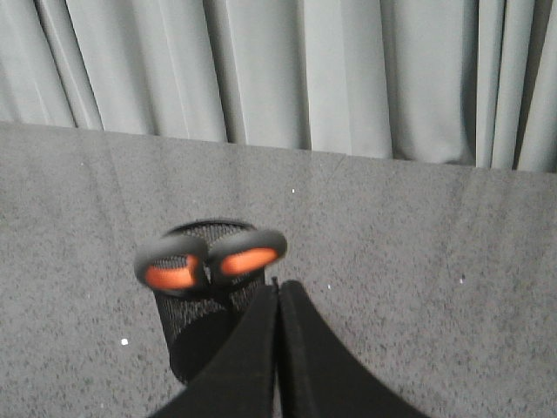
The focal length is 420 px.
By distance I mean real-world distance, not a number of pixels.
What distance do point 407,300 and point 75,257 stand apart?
35.0 centimetres

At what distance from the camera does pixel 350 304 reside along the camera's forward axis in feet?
1.239

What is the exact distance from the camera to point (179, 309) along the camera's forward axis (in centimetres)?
27.2

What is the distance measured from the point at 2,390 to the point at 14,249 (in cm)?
21.0

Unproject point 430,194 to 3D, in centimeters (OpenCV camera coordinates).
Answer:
(18.5, -0.7, 53.3)

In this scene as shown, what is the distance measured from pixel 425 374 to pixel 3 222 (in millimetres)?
525

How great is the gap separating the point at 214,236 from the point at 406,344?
17.3cm

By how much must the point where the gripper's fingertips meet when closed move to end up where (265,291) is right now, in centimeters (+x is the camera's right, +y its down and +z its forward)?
(-0.5, -0.9, -1.2)

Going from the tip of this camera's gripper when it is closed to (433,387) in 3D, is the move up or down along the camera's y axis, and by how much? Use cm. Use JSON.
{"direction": "down", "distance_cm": 9.9}

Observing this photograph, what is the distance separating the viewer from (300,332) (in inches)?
3.36

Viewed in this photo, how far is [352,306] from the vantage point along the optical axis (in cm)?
37.5

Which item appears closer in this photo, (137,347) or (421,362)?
(421,362)

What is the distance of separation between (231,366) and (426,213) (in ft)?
1.502

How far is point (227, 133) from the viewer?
0.751 metres

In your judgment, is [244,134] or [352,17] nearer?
[352,17]

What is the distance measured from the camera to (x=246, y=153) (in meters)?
0.684

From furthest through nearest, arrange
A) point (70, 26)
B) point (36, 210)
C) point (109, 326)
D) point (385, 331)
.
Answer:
point (70, 26) → point (36, 210) → point (109, 326) → point (385, 331)

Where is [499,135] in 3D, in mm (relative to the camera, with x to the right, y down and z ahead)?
(291, -86, 576)

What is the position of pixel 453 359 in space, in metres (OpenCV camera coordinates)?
(0.128, 0.119, 0.320)

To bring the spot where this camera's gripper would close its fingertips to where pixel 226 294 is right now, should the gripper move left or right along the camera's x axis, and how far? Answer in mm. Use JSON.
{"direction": "left", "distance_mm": 35}

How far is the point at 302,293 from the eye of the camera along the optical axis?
0.342ft

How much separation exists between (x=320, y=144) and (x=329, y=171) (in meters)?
0.081

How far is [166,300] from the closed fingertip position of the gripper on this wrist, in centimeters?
17.4

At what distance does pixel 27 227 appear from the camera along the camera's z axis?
531 mm

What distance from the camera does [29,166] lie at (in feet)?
2.286

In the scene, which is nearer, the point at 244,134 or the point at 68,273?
the point at 68,273

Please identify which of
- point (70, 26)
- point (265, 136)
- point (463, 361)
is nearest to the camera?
point (463, 361)
